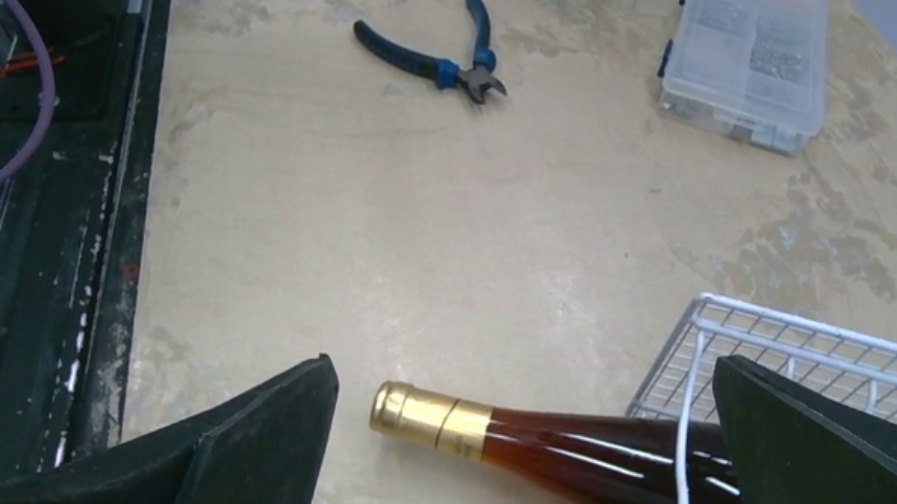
Operator: In pixel coordinates with the origin at the top-left and y increasing downward, which has the larger y value: the amber wine bottle @ (596,459) or the blue pliers @ (440,70)?
Robot: The amber wine bottle
Operator: If I put my fingers on the right side of the blue pliers @ (440,70), from the camera's view, are they between the blue pliers @ (440,70) and the amber wine bottle @ (596,459)?
Robot: Yes
Operator: If a tool sweeps the amber wine bottle @ (596,459) rightward in the camera image, does the amber wine bottle @ (596,459) get closer to the blue pliers @ (440,70)?
Robot: No
Operator: Would the blue pliers @ (440,70) have a bigger row number than the amber wine bottle @ (596,459) in an image array where row 0 is the top?
Robot: No
